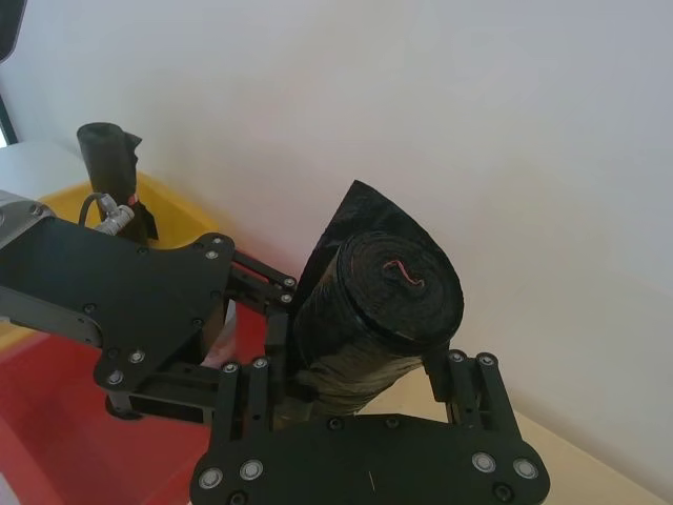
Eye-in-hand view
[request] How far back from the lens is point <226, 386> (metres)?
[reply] Roughly 0.133 m
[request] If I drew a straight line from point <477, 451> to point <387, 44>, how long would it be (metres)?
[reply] Roughly 0.261 m
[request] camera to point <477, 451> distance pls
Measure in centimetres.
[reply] Roughly 10.6 cm
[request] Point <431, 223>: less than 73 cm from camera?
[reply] Yes
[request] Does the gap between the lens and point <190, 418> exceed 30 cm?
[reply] No
